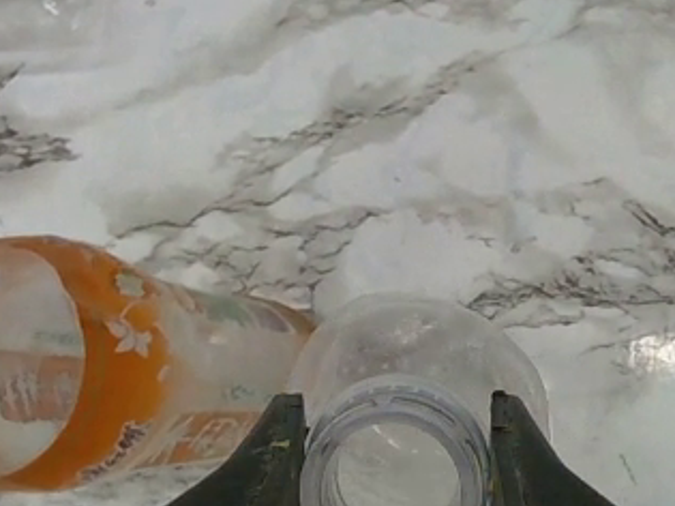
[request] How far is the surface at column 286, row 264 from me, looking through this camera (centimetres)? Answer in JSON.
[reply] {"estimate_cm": 37.4}
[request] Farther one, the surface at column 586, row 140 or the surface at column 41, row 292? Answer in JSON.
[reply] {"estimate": "surface at column 586, row 140"}
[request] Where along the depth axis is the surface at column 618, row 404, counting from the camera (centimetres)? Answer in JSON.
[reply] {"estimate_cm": 32.1}
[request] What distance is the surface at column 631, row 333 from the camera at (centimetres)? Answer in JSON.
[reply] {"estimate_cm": 32.4}
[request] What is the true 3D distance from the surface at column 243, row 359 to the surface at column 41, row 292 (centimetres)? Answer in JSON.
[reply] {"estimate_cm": 8.6}
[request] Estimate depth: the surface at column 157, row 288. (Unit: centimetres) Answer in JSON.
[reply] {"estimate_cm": 23.4}
